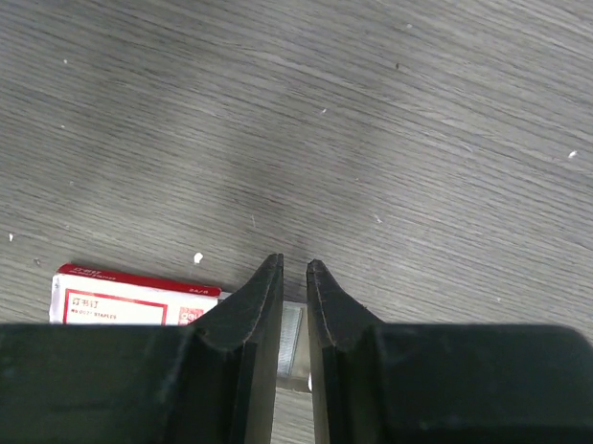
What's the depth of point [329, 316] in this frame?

about 8.6 centimetres

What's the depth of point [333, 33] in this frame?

about 15.3 centimetres

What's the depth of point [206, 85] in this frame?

about 15.5 centimetres

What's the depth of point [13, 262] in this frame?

about 16.4 centimetres

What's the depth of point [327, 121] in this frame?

about 15.9 centimetres

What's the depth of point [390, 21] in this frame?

about 15.3 centimetres

